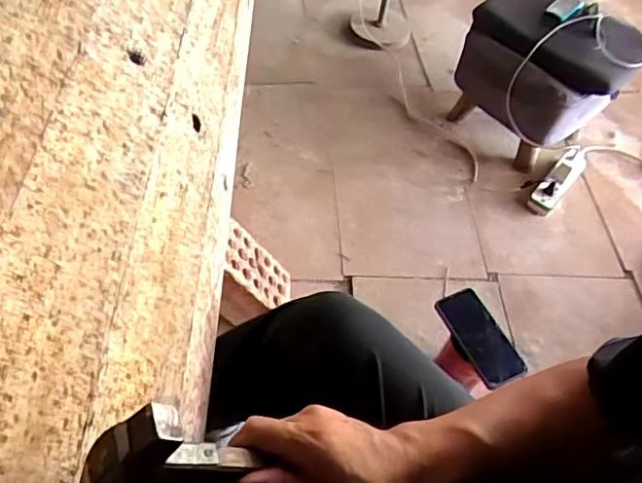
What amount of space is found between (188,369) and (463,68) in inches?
43.53

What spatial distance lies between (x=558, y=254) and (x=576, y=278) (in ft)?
0.206

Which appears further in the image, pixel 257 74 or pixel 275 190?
pixel 257 74

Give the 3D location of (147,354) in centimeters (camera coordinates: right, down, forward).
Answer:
(-12.5, 8.2, 41.1)

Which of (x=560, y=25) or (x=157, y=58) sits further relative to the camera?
(x=560, y=25)

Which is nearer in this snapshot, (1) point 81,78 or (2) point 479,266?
(1) point 81,78

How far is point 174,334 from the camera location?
45.0 centimetres

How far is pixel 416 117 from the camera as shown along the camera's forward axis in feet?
4.714

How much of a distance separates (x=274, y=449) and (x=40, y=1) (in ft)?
1.269

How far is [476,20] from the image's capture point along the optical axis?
1254 mm

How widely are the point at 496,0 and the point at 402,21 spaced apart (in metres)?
0.483

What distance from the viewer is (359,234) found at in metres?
1.191

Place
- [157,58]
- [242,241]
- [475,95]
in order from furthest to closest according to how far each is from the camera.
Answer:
1. [475,95]
2. [242,241]
3. [157,58]

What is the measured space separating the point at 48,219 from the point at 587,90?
3.634 ft

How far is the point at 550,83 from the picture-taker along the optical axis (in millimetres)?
1168

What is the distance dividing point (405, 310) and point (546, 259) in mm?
335

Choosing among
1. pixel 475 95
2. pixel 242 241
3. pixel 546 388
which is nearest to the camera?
pixel 546 388

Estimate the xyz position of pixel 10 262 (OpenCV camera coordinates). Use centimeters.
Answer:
(-18.6, 1.3, 34.1)

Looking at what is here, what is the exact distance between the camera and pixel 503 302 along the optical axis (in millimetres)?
1130

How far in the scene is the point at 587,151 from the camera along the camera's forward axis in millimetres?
1342

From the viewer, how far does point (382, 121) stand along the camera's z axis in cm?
141.5

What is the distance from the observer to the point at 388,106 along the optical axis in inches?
57.05

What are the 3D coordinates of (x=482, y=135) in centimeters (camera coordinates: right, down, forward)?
(39.3, -25.6, 138.2)
